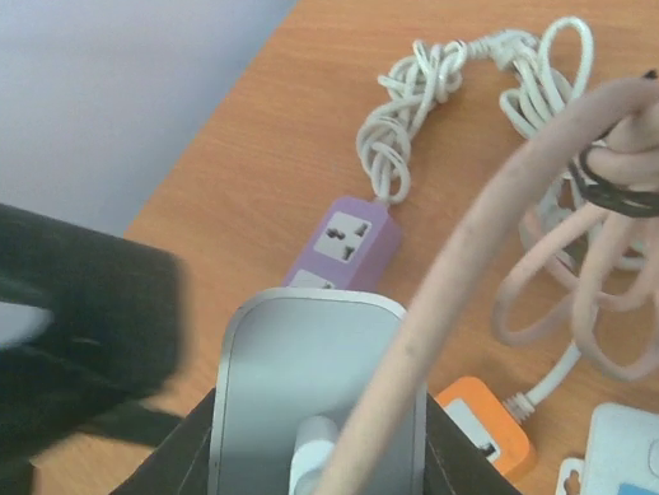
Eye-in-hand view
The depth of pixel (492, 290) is 0.315 metres.
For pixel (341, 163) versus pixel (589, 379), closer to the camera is pixel (589, 379).
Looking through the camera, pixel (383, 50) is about 0.476 metres away.
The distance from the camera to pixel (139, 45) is 0.520 metres.
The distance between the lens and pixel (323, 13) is 0.553 metres.
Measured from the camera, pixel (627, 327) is 0.272 metres away.
